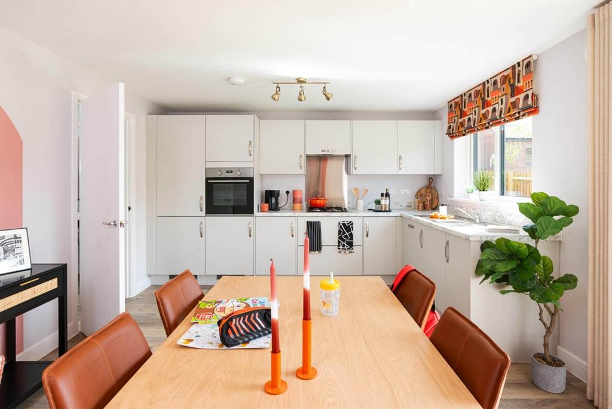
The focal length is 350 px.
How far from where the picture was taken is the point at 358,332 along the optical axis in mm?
1317

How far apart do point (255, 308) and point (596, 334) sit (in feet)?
6.88

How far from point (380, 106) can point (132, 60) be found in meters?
2.95

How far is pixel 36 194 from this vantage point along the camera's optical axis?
2607 millimetres

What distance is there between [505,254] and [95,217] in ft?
10.1

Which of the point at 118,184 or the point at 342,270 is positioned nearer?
the point at 118,184

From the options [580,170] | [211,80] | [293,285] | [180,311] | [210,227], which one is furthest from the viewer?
[210,227]

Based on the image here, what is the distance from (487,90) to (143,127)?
3.87 metres

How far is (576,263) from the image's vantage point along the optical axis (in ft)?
7.86

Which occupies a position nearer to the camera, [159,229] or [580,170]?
[580,170]

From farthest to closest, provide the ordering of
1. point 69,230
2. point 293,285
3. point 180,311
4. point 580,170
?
point 69,230 > point 580,170 > point 293,285 > point 180,311

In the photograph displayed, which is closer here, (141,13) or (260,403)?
(260,403)

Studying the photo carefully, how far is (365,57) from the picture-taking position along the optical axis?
288cm

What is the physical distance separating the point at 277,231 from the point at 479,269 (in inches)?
100

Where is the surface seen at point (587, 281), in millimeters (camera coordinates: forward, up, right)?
(2305, -500, 1837)

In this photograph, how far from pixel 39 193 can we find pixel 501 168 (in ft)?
13.3

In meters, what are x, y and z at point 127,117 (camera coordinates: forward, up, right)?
(3.91, 0.96, -1.98)

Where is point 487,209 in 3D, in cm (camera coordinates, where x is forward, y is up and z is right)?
(350, -5, 181)

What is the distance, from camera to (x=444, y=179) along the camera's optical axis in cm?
466

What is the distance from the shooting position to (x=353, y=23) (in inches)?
90.0

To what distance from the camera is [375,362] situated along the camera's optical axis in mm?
1086

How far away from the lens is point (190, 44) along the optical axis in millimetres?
2625

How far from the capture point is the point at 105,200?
273cm
